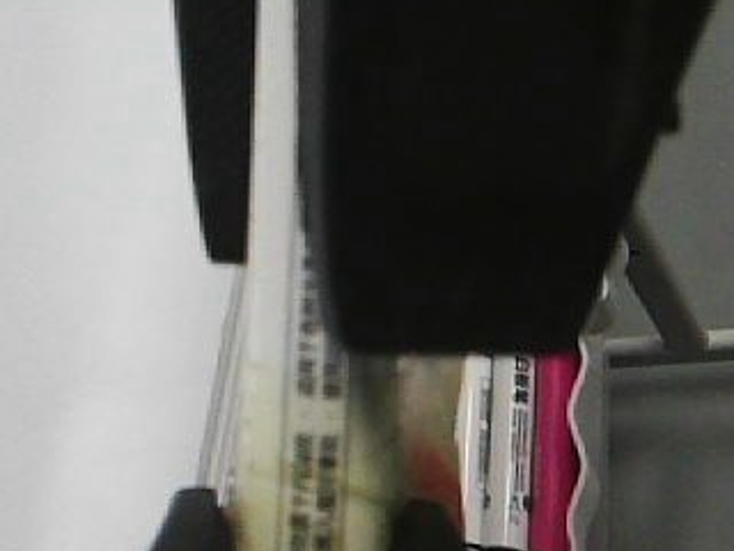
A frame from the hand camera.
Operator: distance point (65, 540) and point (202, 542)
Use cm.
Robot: 18.1 cm
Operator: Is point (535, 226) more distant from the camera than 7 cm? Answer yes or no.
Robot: Yes
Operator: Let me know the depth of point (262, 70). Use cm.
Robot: 11.0 cm
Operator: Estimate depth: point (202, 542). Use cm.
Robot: 10.1 cm
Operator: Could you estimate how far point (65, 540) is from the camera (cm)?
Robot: 26.8 cm
